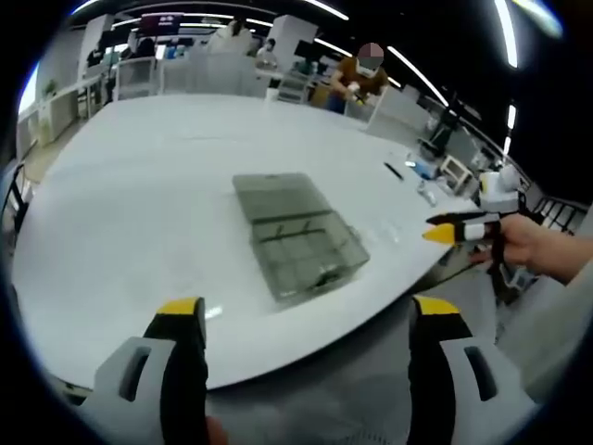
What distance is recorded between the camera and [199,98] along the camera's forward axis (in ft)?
2.514

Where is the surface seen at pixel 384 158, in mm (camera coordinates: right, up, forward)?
(394, 277, 888)

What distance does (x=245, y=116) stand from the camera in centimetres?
70.8

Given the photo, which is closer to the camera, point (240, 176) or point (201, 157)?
point (240, 176)

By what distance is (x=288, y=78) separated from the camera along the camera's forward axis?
8.224 feet

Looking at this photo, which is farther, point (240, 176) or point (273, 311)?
point (240, 176)

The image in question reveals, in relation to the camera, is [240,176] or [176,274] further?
[240,176]

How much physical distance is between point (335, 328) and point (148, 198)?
391 millimetres

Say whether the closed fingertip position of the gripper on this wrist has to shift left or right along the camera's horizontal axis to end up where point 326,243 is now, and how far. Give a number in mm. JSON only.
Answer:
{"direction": "right", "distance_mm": 42}

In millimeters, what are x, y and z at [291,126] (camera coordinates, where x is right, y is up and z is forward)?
(-57, 369, 761)

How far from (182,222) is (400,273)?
0.426m

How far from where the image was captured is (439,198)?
2.668ft

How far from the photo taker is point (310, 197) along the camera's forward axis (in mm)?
394

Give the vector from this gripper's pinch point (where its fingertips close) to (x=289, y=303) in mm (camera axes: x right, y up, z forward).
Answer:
(-19, -72, 131)

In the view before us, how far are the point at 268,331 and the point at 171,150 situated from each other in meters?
0.473

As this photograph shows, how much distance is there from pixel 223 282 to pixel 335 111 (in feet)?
5.396

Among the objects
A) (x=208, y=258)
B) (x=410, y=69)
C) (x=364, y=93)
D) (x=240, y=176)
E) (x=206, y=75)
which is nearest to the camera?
(x=208, y=258)

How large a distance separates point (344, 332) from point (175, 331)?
0.803 feet

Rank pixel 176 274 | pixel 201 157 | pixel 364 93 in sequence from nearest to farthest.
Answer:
pixel 176 274 < pixel 201 157 < pixel 364 93

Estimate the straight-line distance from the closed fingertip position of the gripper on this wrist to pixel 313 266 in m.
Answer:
0.192

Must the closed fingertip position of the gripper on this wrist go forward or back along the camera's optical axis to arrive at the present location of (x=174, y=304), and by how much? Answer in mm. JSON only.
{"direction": "back", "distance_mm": 45}

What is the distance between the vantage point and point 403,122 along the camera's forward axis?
48.42 inches

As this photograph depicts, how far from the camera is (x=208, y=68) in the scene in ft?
2.654

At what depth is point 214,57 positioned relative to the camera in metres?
0.792

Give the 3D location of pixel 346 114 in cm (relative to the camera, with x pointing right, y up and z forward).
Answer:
(34.0, 83.6, 146.1)

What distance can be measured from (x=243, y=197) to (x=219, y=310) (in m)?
0.185

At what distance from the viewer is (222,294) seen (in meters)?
0.231
